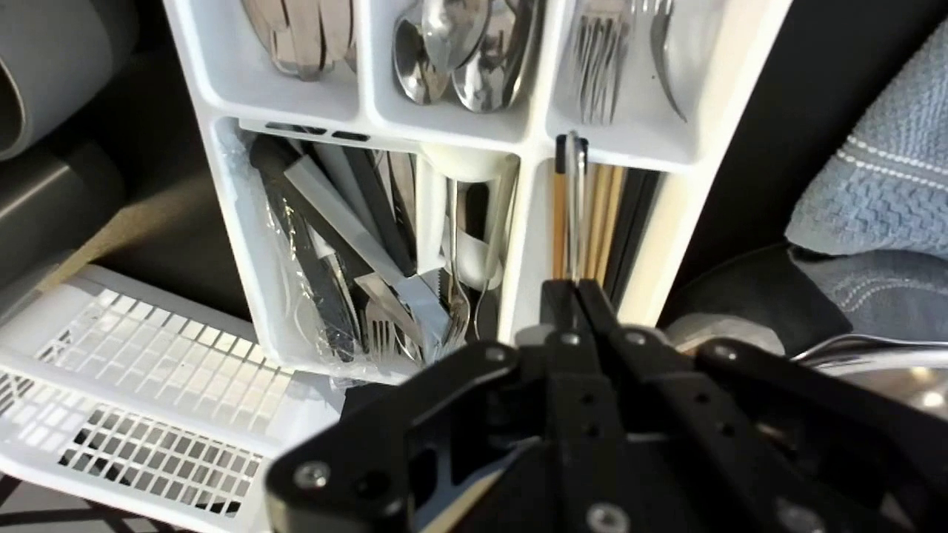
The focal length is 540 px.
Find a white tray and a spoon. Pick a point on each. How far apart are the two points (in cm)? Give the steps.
White tray: at (152, 413), depth ~ 38.1 cm
Spoon: at (462, 32), depth ~ 27.3 cm
Difference in the image plane ~ 31.2 cm
Depth difference = 38.1 - 27.3 = 10.8 cm
Straight-line distance = sqrt(difference in the image plane**2 + depth difference**2) = sqrt(31.2**2 + 10.8**2) = 33.0 cm
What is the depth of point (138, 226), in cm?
42.4
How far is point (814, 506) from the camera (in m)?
0.071
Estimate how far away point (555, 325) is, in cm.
14.3
